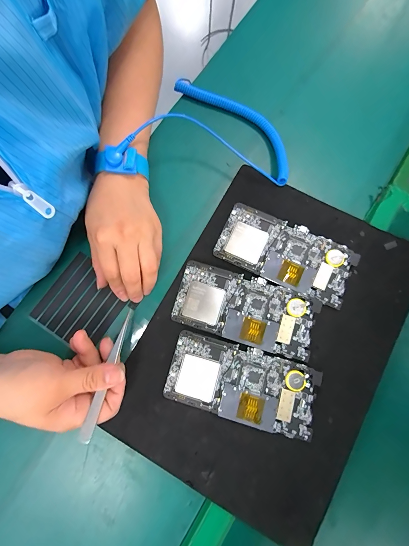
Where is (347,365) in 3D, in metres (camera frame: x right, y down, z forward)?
(0.151, 0.097, 0.273)

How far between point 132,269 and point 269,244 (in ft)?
0.52

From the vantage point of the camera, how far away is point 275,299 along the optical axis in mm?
290

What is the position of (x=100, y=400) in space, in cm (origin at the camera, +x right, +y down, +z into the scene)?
(-9.8, 12.1, 24.5)

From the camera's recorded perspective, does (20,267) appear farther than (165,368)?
No

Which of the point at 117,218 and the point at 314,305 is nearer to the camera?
the point at 117,218

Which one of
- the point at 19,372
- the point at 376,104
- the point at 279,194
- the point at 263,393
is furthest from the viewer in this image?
the point at 376,104

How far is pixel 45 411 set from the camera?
8.45 inches

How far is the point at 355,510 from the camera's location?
0.78 metres

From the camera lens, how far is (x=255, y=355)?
11.03 inches

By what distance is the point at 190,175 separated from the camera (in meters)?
0.35

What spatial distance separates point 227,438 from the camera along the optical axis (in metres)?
0.26

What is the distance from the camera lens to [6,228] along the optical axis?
0.655ft

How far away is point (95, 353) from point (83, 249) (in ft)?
0.41

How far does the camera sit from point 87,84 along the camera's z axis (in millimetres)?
234

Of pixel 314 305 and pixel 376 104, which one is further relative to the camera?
pixel 376 104

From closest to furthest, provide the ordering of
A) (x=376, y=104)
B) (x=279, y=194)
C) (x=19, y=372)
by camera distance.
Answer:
(x=19, y=372) → (x=279, y=194) → (x=376, y=104)

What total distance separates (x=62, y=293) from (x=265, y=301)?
23.7 centimetres

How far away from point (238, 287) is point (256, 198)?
11.8cm

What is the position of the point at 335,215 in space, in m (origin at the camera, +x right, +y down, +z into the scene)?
(0.162, -0.071, 0.319)

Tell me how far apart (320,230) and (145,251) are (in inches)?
8.06

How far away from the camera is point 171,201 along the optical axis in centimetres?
34.6

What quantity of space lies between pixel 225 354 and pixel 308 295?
114 mm
